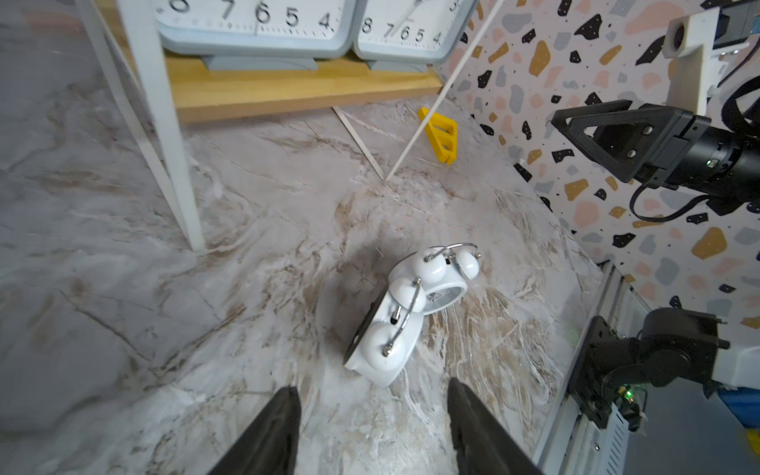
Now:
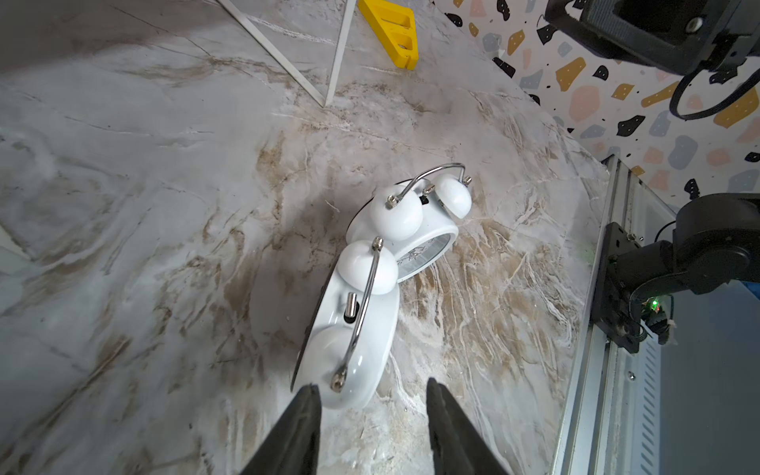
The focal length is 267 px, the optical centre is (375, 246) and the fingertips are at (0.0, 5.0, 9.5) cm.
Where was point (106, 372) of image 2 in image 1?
[230, 323]
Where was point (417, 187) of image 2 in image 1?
[445, 252]
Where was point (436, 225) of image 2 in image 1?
[452, 280]
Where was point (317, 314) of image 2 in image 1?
[374, 314]
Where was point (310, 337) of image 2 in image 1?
[370, 327]
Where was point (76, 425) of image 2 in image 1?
[210, 351]
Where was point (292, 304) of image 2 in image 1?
[343, 312]
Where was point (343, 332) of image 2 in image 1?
[391, 327]
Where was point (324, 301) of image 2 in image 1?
[380, 307]
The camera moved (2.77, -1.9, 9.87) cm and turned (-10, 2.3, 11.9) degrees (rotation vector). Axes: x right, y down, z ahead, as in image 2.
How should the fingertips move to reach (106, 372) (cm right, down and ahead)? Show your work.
In image 1: (230, 323)
Lens distortion: small
With the camera's turn undone = (230, 323) rotated by (10, -2.3, -11.9) degrees = (237, 304)
Shift in x = 237 - 106 = 131 px
Pixels from centre = 237 - 375 = -138 px
Depth = (focal length * move right - pixels from centre * move ahead) / shift = (267 * 2.77 - (-138) * 9.87) / 131 = (739.59 - (-1362.06)) / 131 = 2101.65 / 131 = 16.0 cm
Right of the camera ~ -16.2 cm
Down from the camera ~ 7.1 cm
From the fingertips = (right, down, depth) - fingertips = (-16.2, 7.1, 16.0) - (0.0, 5.0, 9.5) = (-16.2, 2.1, 6.5) cm
Between the fingers? no
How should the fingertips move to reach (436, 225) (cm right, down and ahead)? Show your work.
In image 1: (452, 280)
Lens distortion: small
With the camera's turn undone = (452, 280) rotated by (10, -2.3, -11.9) degrees = (441, 218)
Shift in y = 218 - 225 = -7 px, too small to triangulate
Depth ~ 18.4 cm
Right of the camera = (x - centre x) * depth / focal length = (436 - 375) * 18.4 / 267 = 4.2 cm
Down from the camera = (y - centre y) * depth / focal length = (225 - 246) * 18.4 / 267 = -1.4 cm
From the fingertips = (right, down, depth) - fingertips = (4.2, -1.4, 18.4) - (0.0, 5.0, 9.5) = (4.2, -6.4, 8.9) cm
Between the fingers? no
